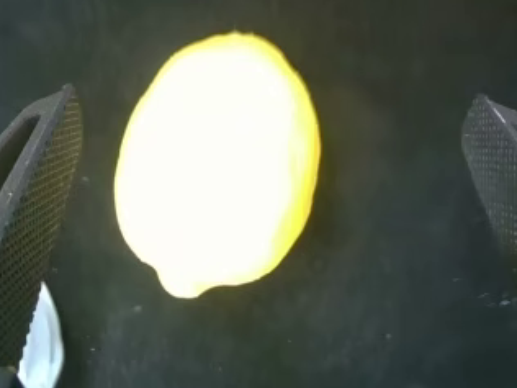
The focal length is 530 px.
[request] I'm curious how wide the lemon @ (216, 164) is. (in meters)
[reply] Somewhere near 0.069 m.
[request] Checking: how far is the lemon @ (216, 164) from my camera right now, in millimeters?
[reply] Somewhere near 164 mm.
